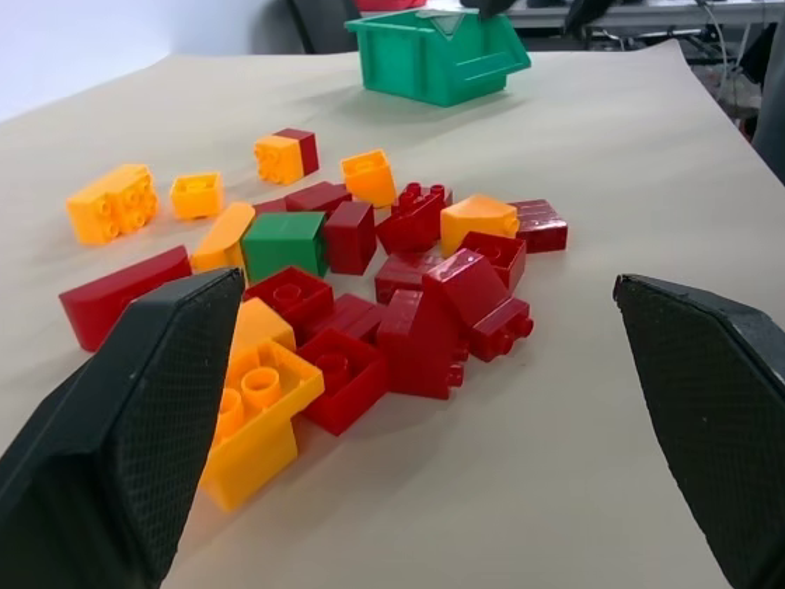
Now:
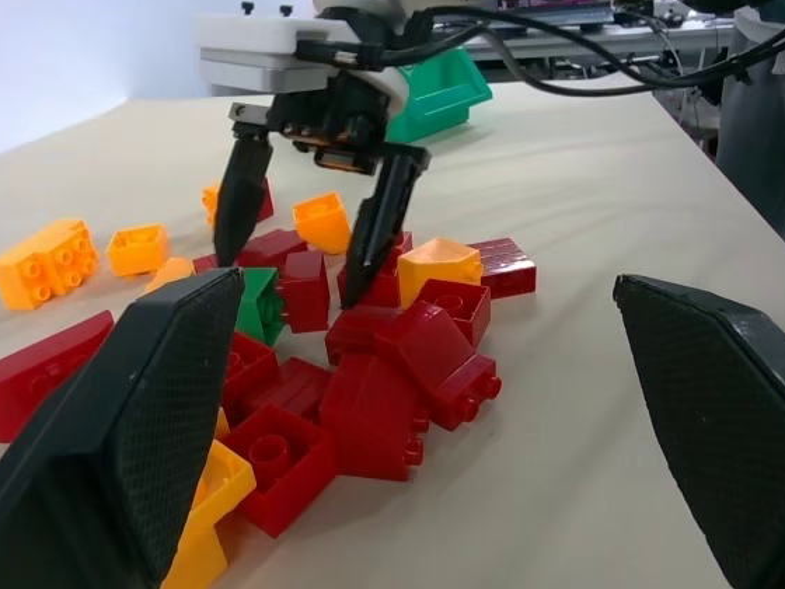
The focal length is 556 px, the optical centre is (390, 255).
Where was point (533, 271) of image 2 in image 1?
[564, 230]
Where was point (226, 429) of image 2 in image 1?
[294, 347]
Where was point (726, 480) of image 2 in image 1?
on the gripper
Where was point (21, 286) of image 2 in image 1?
[95, 223]
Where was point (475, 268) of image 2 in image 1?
[512, 224]
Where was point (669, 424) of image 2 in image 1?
on the gripper
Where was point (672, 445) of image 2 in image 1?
on the gripper
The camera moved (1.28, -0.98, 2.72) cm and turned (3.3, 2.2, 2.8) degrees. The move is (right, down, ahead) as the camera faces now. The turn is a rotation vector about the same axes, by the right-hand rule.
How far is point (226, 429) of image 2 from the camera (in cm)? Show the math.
In image 1: (294, 347)
Lens distortion: small
With the camera's turn undone = (294, 347) rotated by (-3.3, -2.2, -2.8) degrees = (276, 386)
Disparity in x = 276 − 226 = 50 px
Pixels from centre = 276 − 390 = -114 px
Depth = (focal length × move right − pixels from centre × move ahead) / disparity = (556 × 1.28 − (-114) × 2.72) / 50 = (711.68 − (-310.08)) / 50 = 1021.76 / 50 = 20.4 cm
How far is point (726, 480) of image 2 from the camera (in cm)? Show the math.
In image 1: it moves with the camera, so can't triangulate
Estimated depth ≈ 7.1 cm
